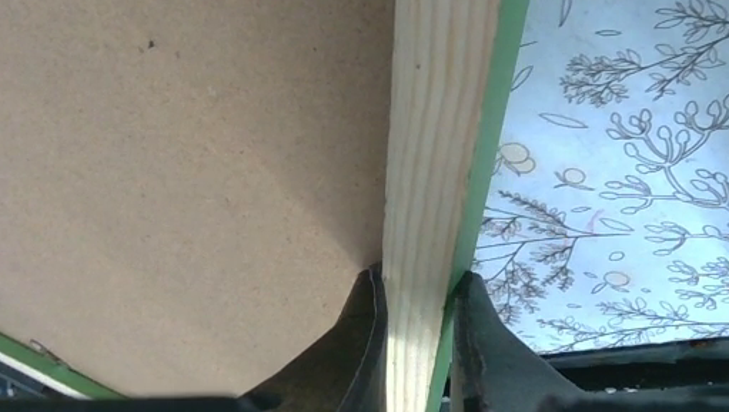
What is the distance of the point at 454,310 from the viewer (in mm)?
123

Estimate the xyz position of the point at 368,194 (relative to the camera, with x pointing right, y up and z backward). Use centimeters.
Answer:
(0.1, 0.3, -13.9)

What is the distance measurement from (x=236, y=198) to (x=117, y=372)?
0.630 feet

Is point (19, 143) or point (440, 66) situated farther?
point (19, 143)

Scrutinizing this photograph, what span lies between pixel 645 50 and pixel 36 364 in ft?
1.076

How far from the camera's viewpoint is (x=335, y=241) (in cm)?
15.6

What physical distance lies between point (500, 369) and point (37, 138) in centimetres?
15.4

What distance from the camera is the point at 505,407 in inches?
2.69

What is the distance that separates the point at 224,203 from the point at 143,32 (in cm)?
4.8

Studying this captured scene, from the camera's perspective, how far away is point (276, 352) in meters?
0.217

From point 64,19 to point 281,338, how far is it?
0.374 feet

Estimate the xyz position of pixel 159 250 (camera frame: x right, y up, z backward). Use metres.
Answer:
(-0.064, -0.014, -0.201)

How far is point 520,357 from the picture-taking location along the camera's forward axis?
0.089 m

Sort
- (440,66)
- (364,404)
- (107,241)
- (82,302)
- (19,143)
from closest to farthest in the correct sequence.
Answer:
(364,404) < (440,66) < (19,143) < (107,241) < (82,302)

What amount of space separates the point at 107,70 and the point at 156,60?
0.056ft

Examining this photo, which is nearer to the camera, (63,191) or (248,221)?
(248,221)

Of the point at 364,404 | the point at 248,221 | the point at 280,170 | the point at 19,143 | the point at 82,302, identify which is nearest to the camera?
the point at 364,404

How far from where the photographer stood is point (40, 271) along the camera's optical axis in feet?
0.847

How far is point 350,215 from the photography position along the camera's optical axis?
0.480ft

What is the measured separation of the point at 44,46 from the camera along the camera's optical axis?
0.496 feet

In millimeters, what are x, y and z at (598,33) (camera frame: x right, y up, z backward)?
(60, 44, -152)

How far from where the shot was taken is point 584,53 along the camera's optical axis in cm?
15.8

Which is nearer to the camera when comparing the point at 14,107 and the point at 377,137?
the point at 377,137
